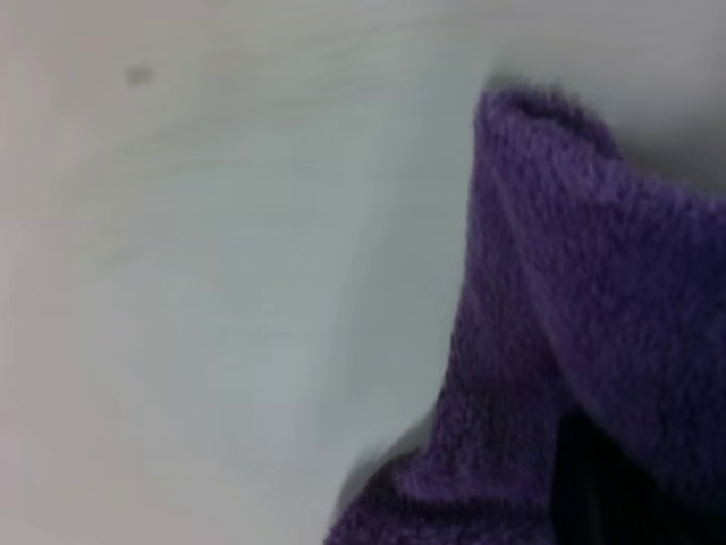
Q: Please determine whether the surface at (691, 367) is closer to the camera than the surface at (401, 383). Reply YES or NO.
A: YES.
